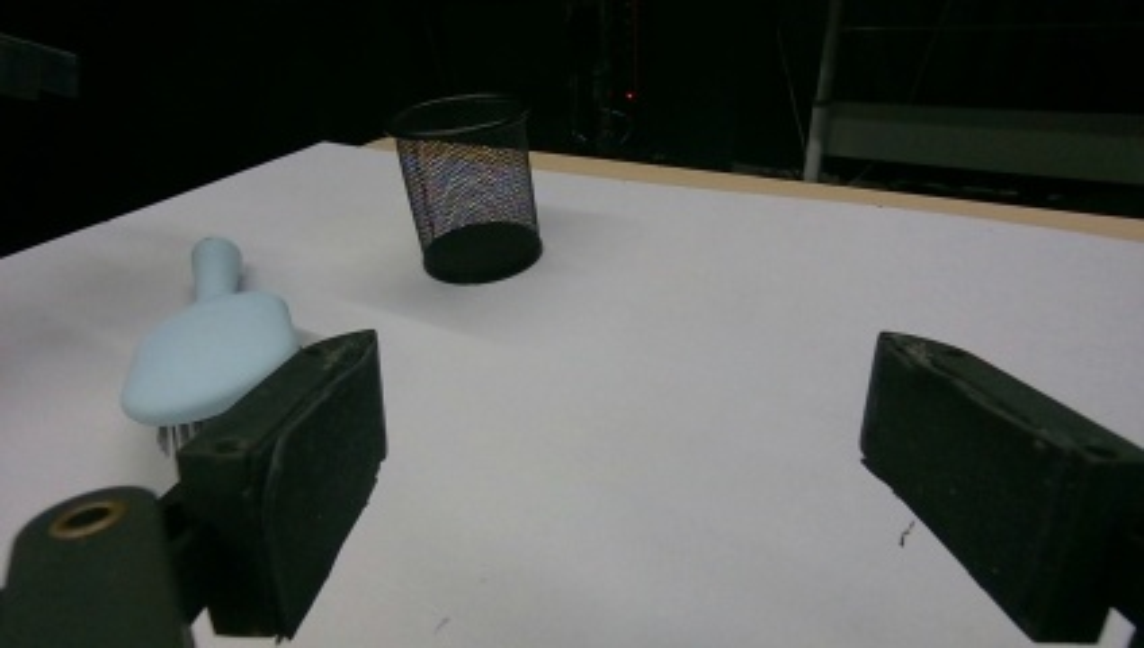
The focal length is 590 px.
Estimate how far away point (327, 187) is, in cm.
55.3
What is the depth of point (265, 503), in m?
0.06
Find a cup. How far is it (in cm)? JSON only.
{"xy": [465, 182], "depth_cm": 34.0}
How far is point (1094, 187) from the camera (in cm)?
167.8
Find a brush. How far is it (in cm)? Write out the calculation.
Pixel: (209, 355)
Edges: (123, 404), (256, 290)
Apparent size = sqrt((256 - 123)**2 + (404 - 290)**2) = 175 px
True size ~ 8.5 cm
Distance from the camera = focal length * true size / apparent size = 590 * 8.5 / 175 = 28.7 cm
